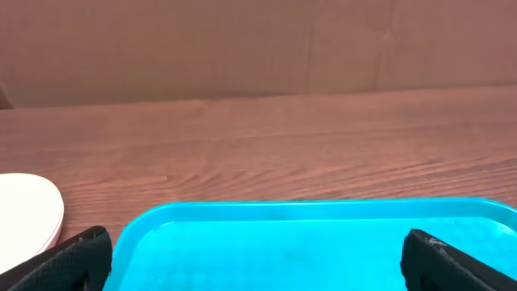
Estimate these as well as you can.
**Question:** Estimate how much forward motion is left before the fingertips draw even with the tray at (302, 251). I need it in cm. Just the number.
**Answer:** 14.3

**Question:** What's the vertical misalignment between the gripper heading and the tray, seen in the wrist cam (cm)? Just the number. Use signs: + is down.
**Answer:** +15.7

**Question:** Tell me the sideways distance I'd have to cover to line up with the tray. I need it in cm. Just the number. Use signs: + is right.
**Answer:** +4.5

